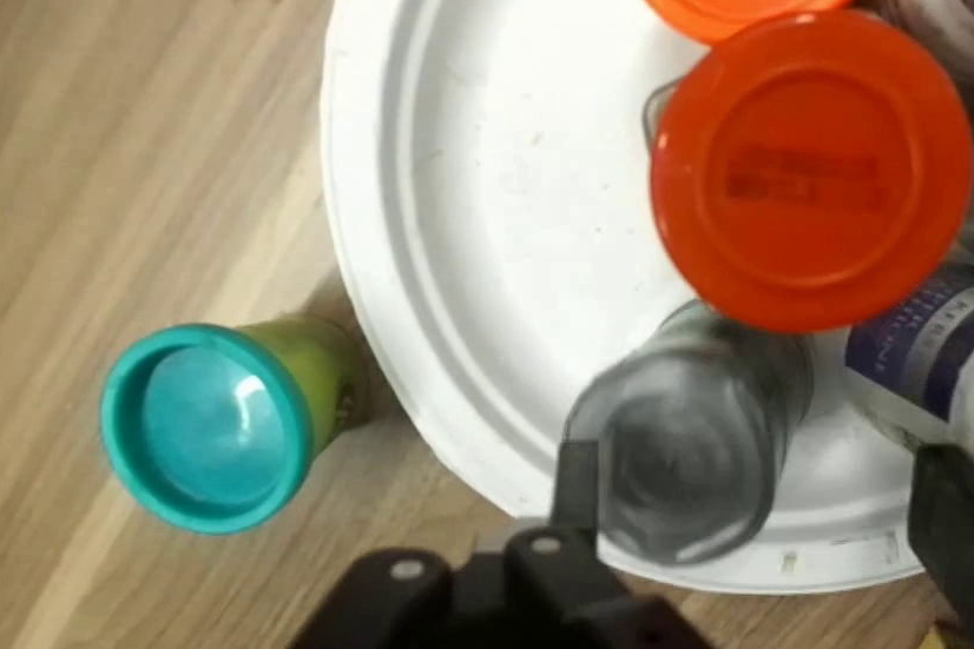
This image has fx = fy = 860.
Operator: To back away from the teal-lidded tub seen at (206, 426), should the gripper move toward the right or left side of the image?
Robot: right
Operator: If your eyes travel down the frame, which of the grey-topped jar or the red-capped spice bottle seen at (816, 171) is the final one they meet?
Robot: the grey-topped jar
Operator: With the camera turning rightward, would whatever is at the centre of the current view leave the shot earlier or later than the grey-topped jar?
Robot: earlier
